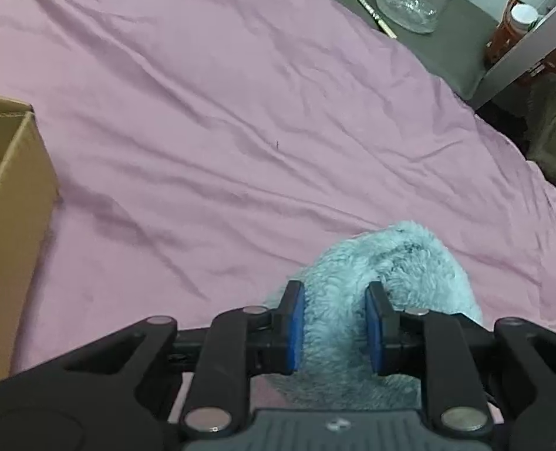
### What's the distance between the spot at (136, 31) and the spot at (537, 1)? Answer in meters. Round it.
0.86 m

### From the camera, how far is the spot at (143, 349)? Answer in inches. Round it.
I'd say 3 in.

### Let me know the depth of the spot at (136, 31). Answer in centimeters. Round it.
Roughly 40 cm.

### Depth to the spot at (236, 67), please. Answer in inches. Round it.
Maybe 16 in.

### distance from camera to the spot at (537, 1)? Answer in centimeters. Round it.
About 75 cm.

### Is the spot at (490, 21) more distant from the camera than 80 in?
no

